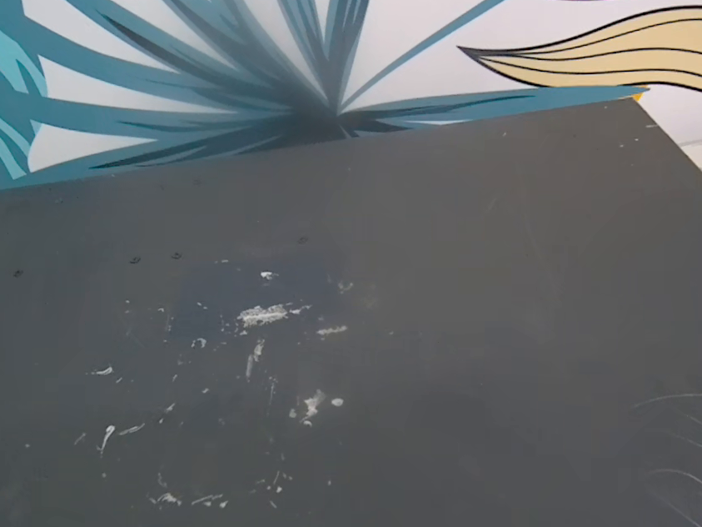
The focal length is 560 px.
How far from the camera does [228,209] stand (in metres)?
0.32

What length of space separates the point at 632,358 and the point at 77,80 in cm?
37.4

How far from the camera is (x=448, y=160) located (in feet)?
1.08

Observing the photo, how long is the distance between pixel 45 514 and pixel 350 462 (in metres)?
0.11

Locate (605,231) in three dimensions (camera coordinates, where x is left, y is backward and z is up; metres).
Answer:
(-0.113, -0.268, 0.012)

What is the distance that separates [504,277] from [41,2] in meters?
0.33

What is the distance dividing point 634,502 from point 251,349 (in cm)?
14.5

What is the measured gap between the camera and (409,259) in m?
0.27

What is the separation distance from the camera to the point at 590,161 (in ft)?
1.03

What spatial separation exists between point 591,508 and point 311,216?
18.9 centimetres

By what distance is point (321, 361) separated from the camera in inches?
8.79

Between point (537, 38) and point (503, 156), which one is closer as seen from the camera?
point (503, 156)

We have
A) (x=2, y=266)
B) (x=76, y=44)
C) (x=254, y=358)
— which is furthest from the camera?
(x=76, y=44)

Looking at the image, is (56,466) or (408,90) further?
(408,90)

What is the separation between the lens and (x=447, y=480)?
177 millimetres

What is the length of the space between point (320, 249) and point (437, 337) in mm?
81

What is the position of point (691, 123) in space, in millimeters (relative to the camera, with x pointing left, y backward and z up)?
(-233, -429, 87)

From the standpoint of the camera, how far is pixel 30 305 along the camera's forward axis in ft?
0.88

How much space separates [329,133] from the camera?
1.358 ft

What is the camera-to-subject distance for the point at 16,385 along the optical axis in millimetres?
226

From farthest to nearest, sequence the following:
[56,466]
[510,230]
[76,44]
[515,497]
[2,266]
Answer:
[76,44] > [2,266] > [510,230] > [56,466] > [515,497]

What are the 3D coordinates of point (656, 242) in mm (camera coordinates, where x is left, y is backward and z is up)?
(-131, -260, 7)

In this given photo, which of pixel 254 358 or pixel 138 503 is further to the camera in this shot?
pixel 254 358
